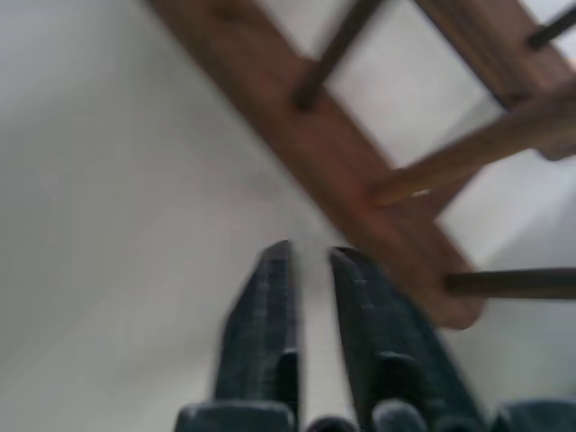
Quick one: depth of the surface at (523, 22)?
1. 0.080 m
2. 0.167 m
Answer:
2
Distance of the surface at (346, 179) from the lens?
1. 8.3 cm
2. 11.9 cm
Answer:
2
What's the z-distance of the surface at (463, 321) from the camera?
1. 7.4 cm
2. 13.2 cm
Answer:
2
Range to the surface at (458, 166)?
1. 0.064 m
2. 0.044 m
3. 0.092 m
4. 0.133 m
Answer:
3
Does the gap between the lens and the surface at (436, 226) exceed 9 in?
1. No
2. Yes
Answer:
1
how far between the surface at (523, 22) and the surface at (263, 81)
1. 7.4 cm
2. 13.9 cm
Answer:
2
